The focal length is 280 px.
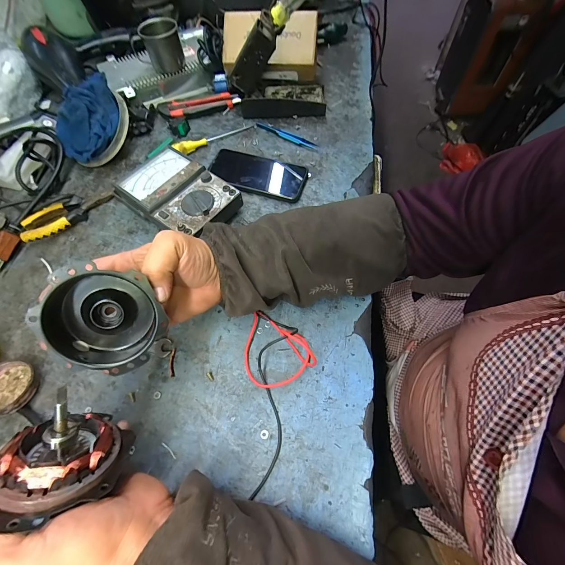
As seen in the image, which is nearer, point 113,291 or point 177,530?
point 177,530

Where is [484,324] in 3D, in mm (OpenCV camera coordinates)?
(199, 41, 276)

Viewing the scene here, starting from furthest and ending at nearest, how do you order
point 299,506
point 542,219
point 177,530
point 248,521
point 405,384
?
point 405,384 > point 299,506 > point 248,521 > point 542,219 > point 177,530

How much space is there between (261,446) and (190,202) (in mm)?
325

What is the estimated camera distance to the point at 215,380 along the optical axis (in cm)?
33.3

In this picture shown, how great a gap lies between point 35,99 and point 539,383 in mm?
920

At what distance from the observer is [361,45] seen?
695mm

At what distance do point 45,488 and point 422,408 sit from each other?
1.281ft

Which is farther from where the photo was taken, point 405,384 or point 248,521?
point 405,384

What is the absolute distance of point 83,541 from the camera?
6.96 inches

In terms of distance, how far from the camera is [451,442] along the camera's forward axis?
29.5cm

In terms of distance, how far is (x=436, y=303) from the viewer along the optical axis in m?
0.602

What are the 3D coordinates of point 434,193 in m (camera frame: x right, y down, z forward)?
(0.162, -0.095, 0.299)

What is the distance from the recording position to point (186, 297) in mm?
298

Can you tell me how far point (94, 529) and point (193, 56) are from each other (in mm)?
739

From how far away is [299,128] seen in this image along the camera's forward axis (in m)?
0.529

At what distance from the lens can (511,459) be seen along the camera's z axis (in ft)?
0.606

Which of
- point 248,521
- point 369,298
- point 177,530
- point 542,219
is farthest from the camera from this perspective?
point 369,298

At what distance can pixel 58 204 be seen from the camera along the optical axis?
44.5cm

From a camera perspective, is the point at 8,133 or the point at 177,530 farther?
the point at 8,133

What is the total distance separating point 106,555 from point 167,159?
0.464 metres

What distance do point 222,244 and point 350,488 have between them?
0.910 ft

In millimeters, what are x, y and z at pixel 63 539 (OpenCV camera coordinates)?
(-136, 159, 174)
